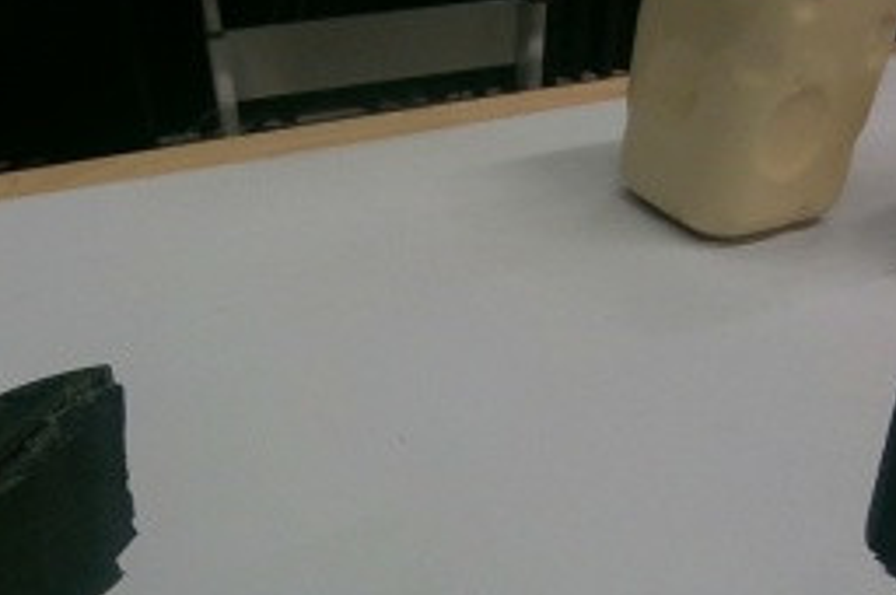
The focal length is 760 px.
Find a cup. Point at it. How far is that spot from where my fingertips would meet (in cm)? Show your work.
Where the fingertips would meet: at (492, 422), depth ≈ 11.4 cm
Cup: at (764, 43), depth ≈ 28.3 cm
Forward = object depth - fingertip depth = 28.3 - 11.4 = 16.9 cm
Right of the fingertips ≈ 11.7 cm
Down from the fingertips ≈ -13.1 cm
Total distance = √(forward² + right² + down²) = √(16.9² + 11.7² + (-13.1)²) = 24.4 cm
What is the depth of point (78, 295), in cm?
30.9
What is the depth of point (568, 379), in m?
0.262
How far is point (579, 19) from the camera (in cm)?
224.8
